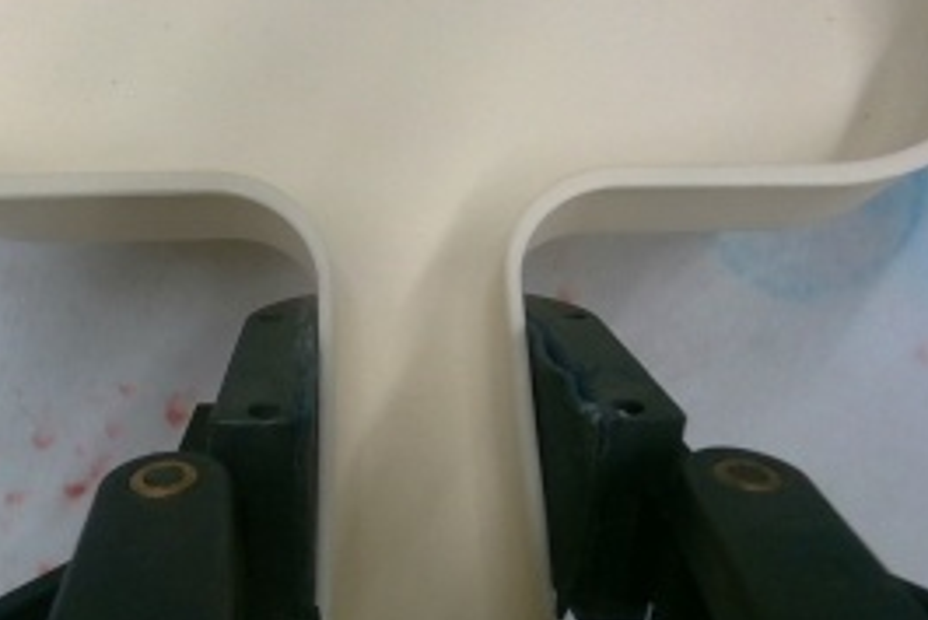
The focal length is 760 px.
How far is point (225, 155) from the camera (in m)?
0.109
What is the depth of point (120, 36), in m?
0.113
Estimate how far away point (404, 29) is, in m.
0.117
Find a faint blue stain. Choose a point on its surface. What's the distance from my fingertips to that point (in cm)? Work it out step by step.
Where the fingertips would meet: at (408, 377), depth: about 10.8 cm
Faint blue stain: at (810, 260), depth: about 14.6 cm
Ahead = object depth - fingertip depth = 14.6 - 10.8 = 3.8 cm
Right of the fingertips: about 7.9 cm
Down from the fingertips: about -2.4 cm
Distance = sqrt(ahead^2 + right^2 + down^2) = sqrt(3.8^2 + 7.9^2 + (-2.4)^2) = 9.1 cm
